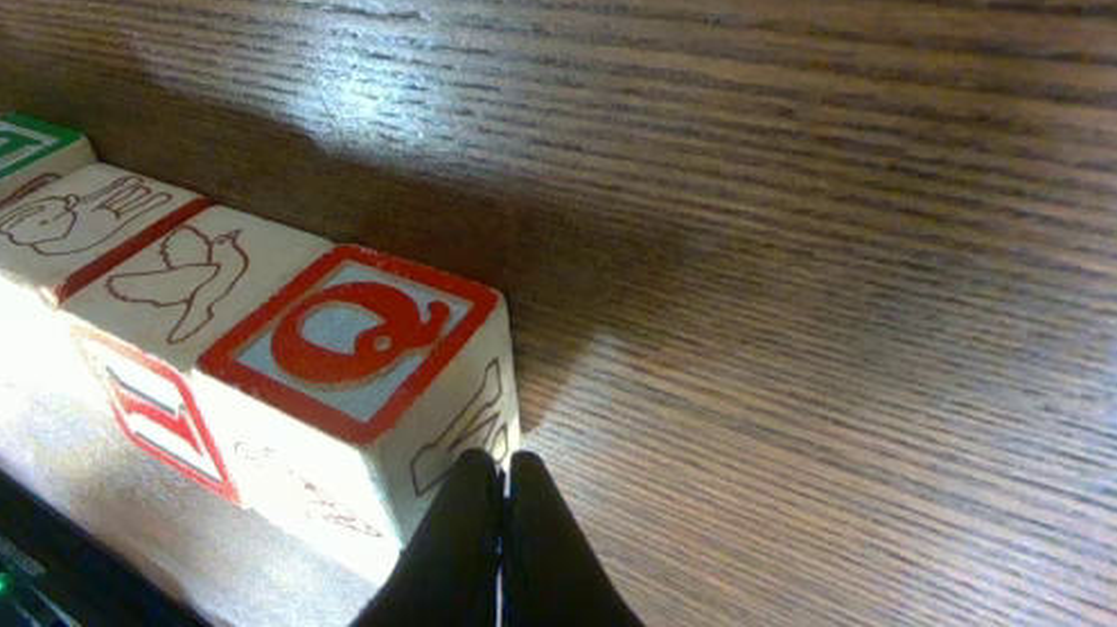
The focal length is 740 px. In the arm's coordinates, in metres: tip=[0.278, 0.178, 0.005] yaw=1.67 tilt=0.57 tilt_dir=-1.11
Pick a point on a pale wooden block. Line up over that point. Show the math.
Pale wooden block: at (355, 382)
Going straight down, the gripper lands at: (552, 406)
Gap right in the image ≈ -0.014 m
Gap up in the image ≈ 0.018 m
Image right, in the arm's axes = (cos(yaw), sin(yaw)) = (cos(1.67), sin(1.67)) = (-0.099, 0.995)
Image up, in the arm's axes = (-sin(yaw), cos(yaw)) = (-0.995, -0.099)
Move = gap right · image right + gap up · image up = -0.014 · (-0.099, 0.995) + 0.018 · (-0.995, -0.099) = (-0.017, -0.016) m
New position = tip + move = (0.278, 0.178) + (-0.017, -0.016) = (0.261, 0.162) m
Length of the move = √((-0.017)² + (-0.016)²) = 0.023 m
Already lined up (within 0.02 m)? 0.023 ≥ 0.02, so no
